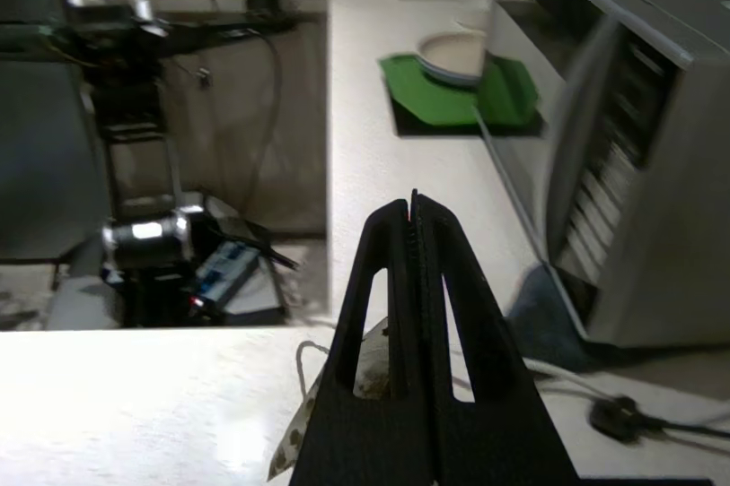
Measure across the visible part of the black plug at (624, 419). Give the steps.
Real size ≈ 4.9 cm
Opposite edges: (593, 404), (648, 431)
Size in pixels = √((648 - 593)² + (431 - 404)²) = 61 px
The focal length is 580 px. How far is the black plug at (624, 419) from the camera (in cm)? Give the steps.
Distance = focal length × real size / size in pixels = 580 × 4.9 / 61 = 46.6 cm
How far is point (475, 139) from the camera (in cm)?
87.5
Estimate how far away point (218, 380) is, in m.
0.518
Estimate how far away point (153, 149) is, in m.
1.480
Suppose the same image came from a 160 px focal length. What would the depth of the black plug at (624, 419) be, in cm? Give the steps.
Distance = focal length × real size / size in pixels = 160 × 4.9 / 61 = 12.9 cm
